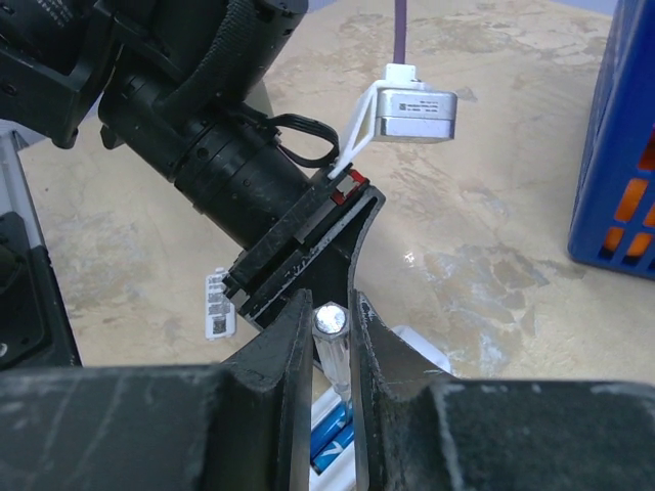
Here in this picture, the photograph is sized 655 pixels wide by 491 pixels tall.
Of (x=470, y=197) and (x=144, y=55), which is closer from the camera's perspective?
(x=144, y=55)

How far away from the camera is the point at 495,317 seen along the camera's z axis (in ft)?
0.917

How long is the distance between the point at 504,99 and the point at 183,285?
1.233 ft

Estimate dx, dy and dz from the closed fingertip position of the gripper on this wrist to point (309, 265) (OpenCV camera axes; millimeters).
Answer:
(-12, -11, 65)

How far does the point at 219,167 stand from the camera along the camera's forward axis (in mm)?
201

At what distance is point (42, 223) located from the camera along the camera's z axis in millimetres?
422

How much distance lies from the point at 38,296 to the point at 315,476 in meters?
0.291

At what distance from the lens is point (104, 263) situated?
0.371 m

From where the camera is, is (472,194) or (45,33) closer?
(45,33)

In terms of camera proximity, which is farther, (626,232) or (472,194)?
(472,194)

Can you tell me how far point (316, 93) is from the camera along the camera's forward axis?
1.623 feet

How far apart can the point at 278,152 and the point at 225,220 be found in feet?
0.152

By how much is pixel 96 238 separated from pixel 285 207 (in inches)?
11.04

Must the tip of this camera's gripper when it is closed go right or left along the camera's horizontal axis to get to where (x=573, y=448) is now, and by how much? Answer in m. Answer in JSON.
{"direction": "right", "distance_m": 0.020}

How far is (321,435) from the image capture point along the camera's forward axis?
0.230m

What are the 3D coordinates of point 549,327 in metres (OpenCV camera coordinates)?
(0.144, 0.051, 0.269)

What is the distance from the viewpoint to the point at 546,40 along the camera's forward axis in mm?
491

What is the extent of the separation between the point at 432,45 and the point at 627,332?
424 millimetres

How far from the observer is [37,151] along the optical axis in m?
0.514

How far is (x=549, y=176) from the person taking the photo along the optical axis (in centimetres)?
35.2

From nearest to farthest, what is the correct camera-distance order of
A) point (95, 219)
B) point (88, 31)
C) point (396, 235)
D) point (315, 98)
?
1. point (88, 31)
2. point (396, 235)
3. point (95, 219)
4. point (315, 98)

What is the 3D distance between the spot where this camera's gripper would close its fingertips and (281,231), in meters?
0.063

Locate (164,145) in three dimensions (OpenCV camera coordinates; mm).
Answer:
(-85, -53, 200)

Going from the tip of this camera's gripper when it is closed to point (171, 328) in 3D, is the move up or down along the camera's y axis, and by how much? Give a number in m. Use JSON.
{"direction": "down", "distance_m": 0.043}

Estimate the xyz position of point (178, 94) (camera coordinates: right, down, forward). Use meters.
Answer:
(-0.071, -0.071, 0.180)

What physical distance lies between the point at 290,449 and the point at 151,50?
174 mm

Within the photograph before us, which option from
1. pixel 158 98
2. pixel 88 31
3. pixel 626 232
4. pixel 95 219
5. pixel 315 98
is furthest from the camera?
pixel 315 98
